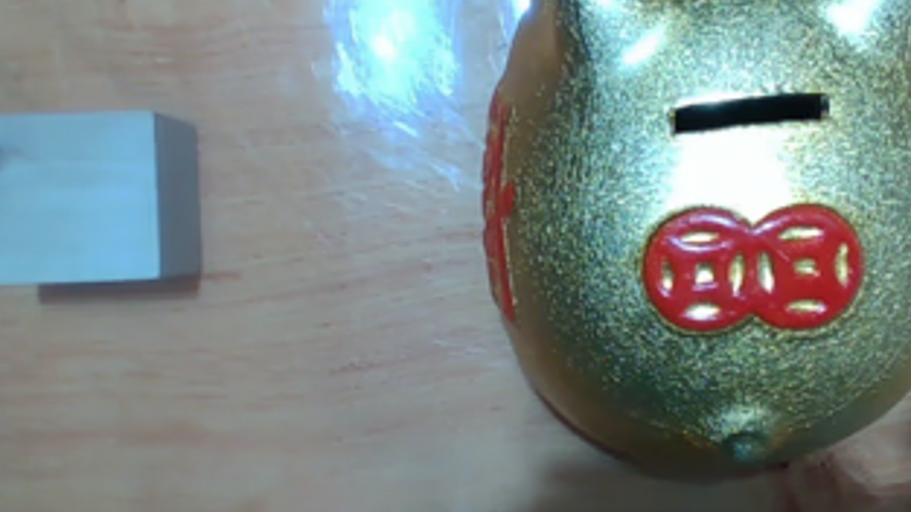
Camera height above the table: 42.7 cm
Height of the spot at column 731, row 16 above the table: 11.2 cm
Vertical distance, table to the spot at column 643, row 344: 11.4 cm
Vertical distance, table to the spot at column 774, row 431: 10.6 cm
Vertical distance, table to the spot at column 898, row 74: 11.0 cm
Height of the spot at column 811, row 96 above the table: 11.7 cm
